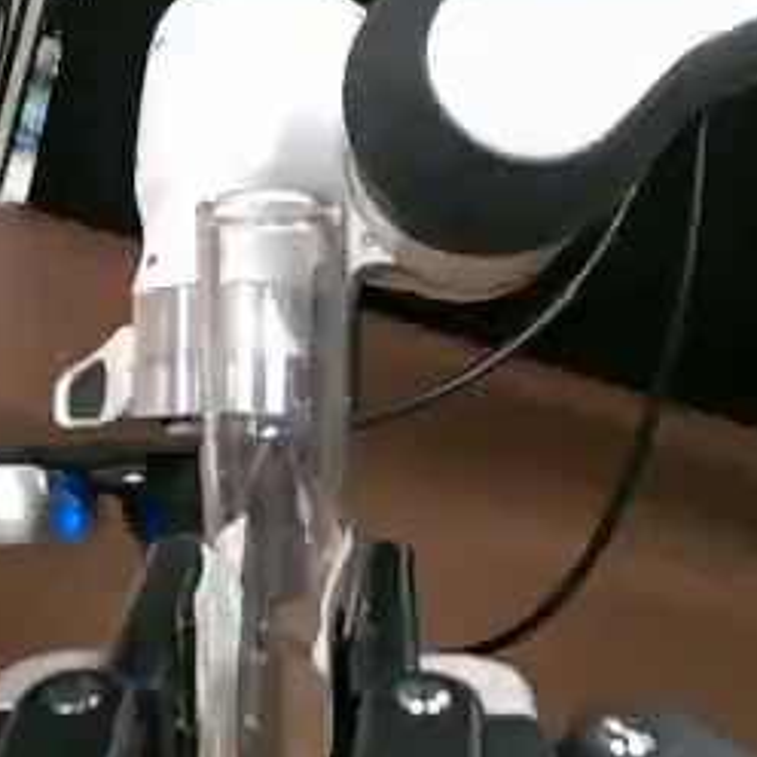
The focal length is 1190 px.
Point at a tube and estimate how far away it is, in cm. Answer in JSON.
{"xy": [270, 245], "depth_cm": 14.1}
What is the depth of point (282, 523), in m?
0.142
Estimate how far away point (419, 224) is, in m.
0.375
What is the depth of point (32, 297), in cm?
108.4
